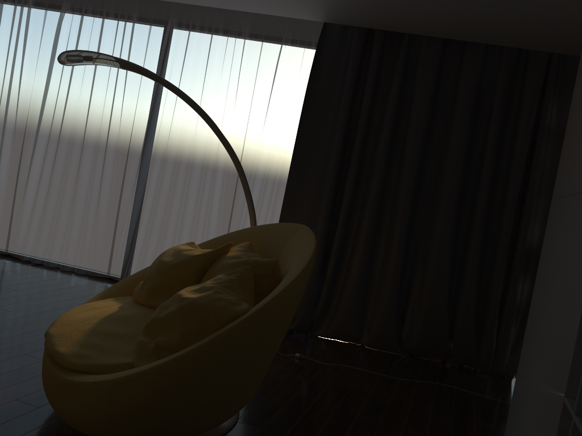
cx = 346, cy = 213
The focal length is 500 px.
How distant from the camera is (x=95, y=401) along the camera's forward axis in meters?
1.76

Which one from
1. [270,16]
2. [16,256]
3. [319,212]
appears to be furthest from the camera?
[16,256]

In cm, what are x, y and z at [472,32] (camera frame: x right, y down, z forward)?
(89, -127, 351)

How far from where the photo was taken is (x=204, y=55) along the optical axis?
4.59 meters

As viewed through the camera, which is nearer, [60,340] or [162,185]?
[60,340]

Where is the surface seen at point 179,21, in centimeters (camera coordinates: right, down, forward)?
(-154, -178, 463)

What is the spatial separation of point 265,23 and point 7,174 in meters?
2.93

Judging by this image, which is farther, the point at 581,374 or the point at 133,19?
the point at 133,19

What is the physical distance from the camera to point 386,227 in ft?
13.3

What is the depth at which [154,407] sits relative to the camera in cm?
176

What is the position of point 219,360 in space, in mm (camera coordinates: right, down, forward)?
(-459, 537, 1814)

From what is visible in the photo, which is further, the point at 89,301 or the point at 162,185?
the point at 162,185

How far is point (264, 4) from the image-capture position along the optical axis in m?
3.74

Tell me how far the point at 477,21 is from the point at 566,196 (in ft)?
5.02

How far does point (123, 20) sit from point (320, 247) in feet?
9.47

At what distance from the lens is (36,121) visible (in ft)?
15.9

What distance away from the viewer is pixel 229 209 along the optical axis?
14.9 feet

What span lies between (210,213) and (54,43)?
2217 mm

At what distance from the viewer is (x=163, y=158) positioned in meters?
4.66

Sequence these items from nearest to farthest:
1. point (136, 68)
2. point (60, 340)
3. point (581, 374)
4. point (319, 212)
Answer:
point (581, 374) → point (60, 340) → point (136, 68) → point (319, 212)

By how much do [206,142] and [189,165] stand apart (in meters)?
0.26

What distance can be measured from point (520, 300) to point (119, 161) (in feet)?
12.3

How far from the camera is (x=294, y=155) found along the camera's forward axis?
404cm
